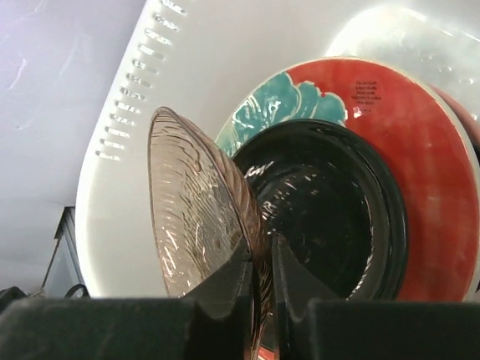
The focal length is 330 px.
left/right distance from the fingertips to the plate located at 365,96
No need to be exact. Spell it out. Right: six centimetres.
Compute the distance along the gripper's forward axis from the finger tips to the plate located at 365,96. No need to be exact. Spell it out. Ten centimetres.
